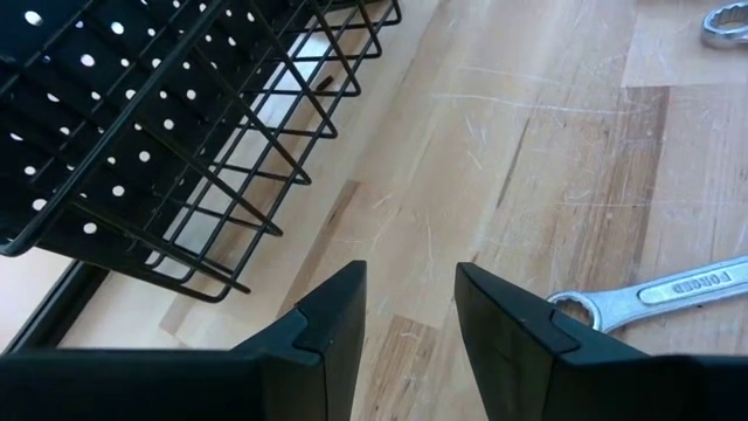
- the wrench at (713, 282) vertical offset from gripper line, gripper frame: down by 8 millimetres
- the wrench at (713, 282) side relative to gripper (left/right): right
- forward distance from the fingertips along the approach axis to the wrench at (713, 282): 12 millimetres
